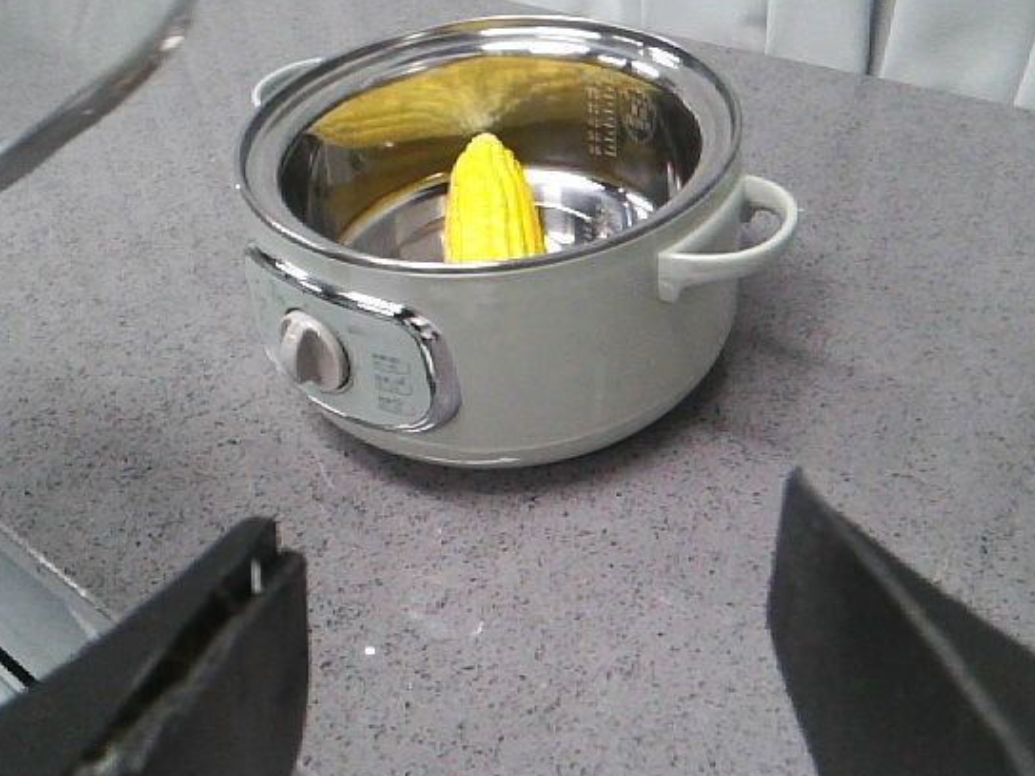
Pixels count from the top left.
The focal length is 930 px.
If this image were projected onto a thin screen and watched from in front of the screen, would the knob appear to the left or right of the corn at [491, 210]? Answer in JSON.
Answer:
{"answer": "left"}
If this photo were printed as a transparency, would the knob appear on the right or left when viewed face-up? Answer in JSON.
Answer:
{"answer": "left"}
